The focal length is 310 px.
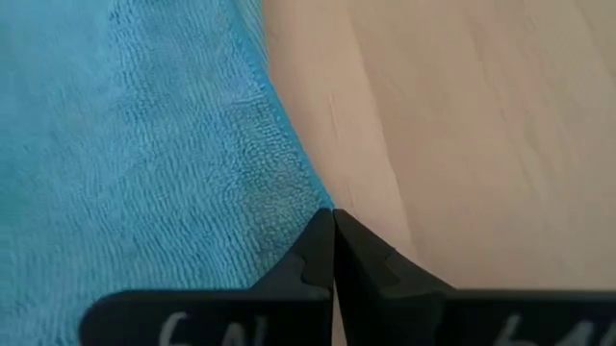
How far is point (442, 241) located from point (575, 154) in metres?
0.06

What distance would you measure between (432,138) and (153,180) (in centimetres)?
10.3

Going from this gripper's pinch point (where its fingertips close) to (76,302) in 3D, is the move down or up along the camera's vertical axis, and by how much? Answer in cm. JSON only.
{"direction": "down", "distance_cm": 2.6}

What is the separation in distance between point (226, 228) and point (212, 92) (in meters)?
0.05

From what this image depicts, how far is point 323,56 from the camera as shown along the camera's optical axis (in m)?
0.12

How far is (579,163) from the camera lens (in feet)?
0.36

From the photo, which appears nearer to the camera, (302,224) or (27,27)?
(302,224)

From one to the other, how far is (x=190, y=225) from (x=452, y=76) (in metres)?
0.11

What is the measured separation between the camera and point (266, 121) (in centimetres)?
11.3

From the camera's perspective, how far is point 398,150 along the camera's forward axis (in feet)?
0.37

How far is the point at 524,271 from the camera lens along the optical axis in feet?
0.34

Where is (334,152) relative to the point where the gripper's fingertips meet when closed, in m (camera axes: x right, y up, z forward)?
(-0.001, 0.026, 0.005)

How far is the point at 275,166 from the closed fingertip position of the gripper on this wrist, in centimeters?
3.0

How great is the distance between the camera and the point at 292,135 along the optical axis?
0.368ft

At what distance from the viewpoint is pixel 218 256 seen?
0.11 metres

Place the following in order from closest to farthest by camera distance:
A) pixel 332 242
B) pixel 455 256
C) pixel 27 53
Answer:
1. pixel 332 242
2. pixel 455 256
3. pixel 27 53

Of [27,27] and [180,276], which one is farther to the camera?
[27,27]

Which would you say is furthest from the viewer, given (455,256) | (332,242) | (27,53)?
(27,53)

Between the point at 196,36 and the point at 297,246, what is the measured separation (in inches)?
3.76

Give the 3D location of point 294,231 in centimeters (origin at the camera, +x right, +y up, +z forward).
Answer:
(-0.5, -2.0, 10.6)

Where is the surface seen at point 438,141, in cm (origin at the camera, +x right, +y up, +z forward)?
(4.8, 1.1, 11.3)

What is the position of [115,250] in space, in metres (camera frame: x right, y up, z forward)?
(-0.068, -0.028, 0.109)

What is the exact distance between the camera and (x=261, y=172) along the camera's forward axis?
0.362ft

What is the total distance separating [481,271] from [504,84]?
7.0 centimetres

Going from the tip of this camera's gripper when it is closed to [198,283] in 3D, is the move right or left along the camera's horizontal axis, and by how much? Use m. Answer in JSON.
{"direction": "left", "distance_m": 0.047}

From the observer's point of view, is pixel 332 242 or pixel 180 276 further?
pixel 180 276

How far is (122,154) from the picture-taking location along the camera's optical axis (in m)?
0.12
